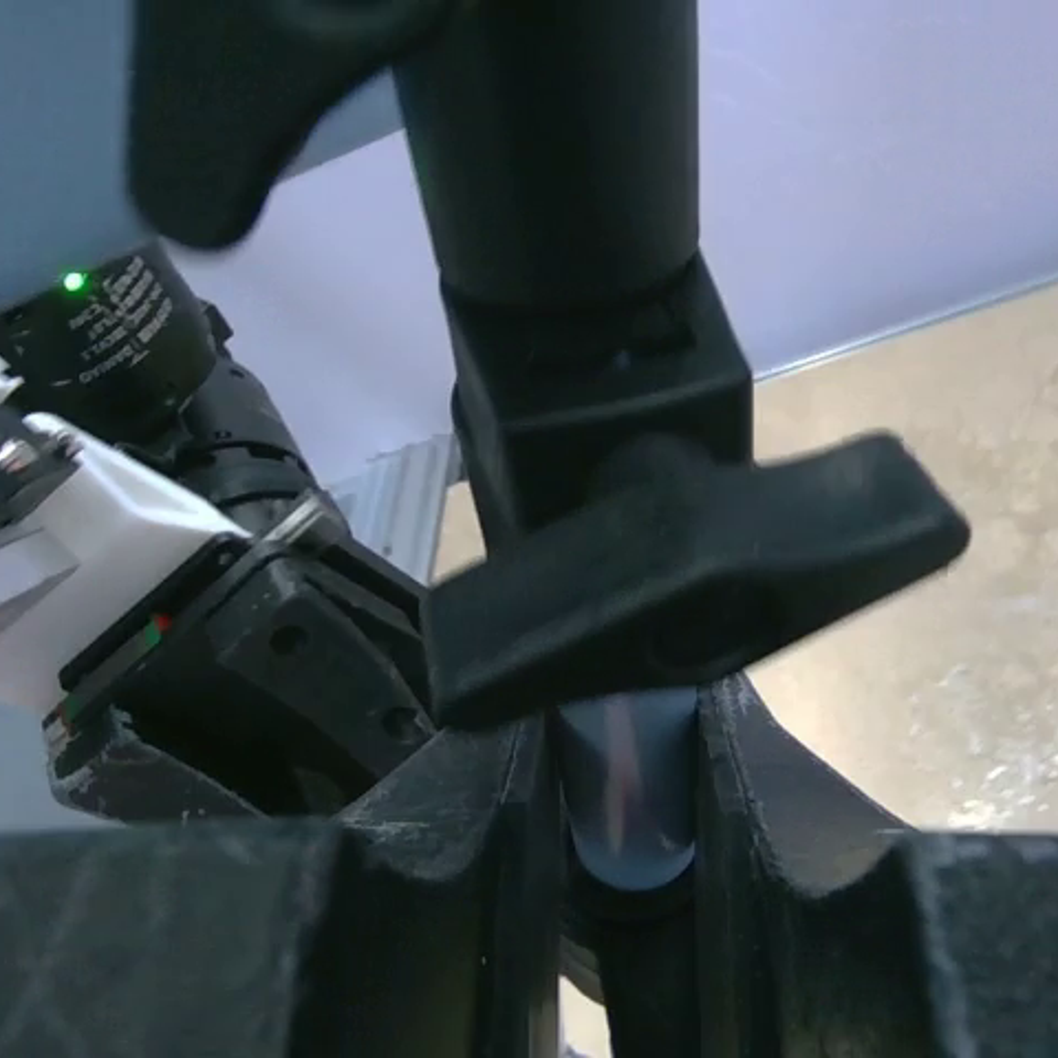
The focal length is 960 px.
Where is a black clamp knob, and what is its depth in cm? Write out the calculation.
Location: (702, 563)
Edges: (432, 673), (915, 462)
Size in the image = sqrt((915 - 432)^2 + (673 - 462)^2) = 527 px
Real size ≈ 4.2 cm
Depth = focal length * real size / size in the image = 960 * 4.2 / 527 = 7.7 cm
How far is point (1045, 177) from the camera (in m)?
0.699
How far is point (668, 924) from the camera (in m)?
0.120
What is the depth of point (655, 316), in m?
0.087
